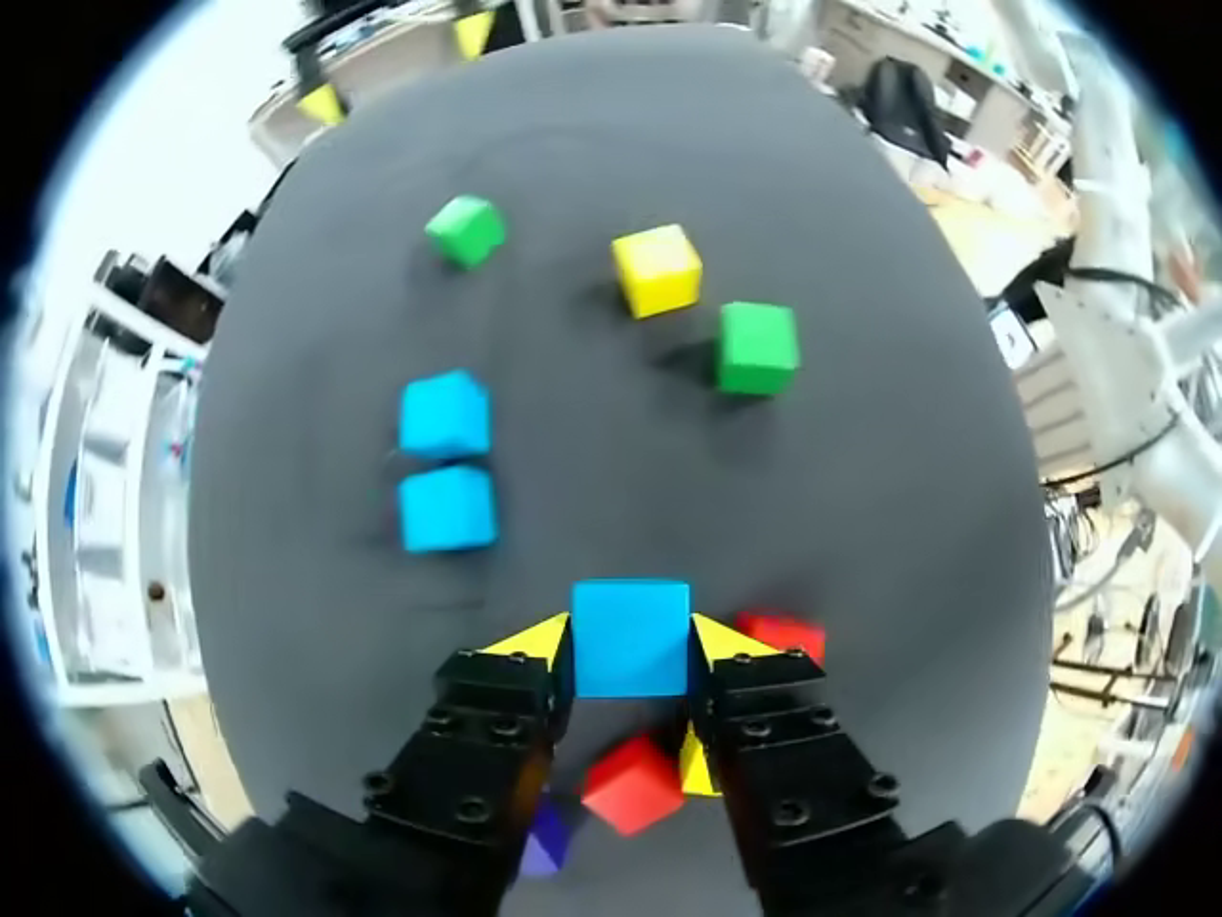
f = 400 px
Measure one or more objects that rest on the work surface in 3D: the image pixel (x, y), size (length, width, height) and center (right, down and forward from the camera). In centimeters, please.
- green cube: [758, 354], [3.4, 3.3, 3.0], [6.3, -4.7, 16.7] cm
- yellow cube: [659, 270], [3.6, 3.3, 3.1], [2.1, -9.0, 18.1] cm

